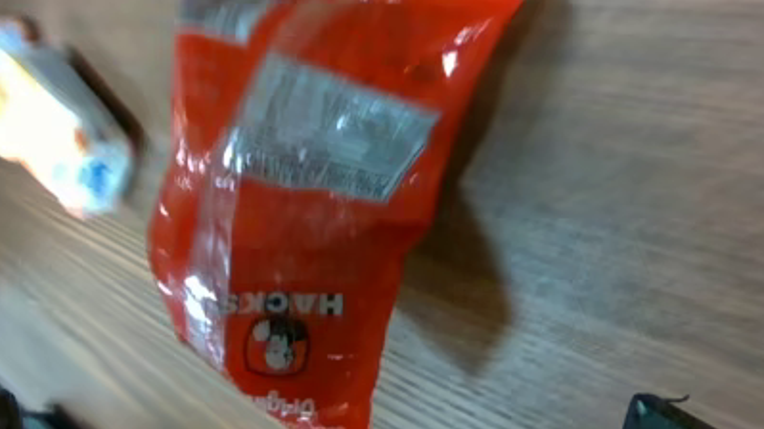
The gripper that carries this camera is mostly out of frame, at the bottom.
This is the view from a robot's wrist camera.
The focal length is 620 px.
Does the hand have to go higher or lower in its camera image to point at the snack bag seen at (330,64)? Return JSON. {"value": "up"}
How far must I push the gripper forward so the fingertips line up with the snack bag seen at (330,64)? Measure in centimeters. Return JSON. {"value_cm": 6.8}
